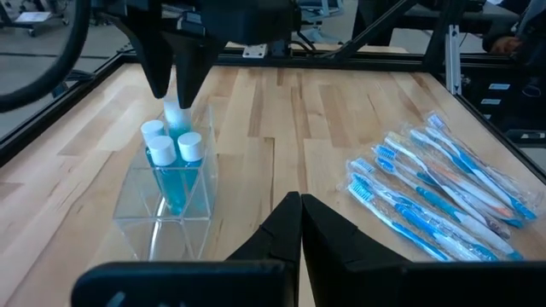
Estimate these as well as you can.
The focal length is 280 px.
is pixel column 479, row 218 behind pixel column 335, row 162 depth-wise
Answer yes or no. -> no
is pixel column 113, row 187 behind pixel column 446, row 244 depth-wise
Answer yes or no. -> yes
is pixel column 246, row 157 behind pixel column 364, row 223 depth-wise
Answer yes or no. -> yes
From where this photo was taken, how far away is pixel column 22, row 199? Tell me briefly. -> Its depth is about 32.2 cm.
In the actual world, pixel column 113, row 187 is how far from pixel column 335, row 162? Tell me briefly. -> The distance is about 29.2 cm.
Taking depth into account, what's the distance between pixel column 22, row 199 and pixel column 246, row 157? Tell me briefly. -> approx 27.0 cm
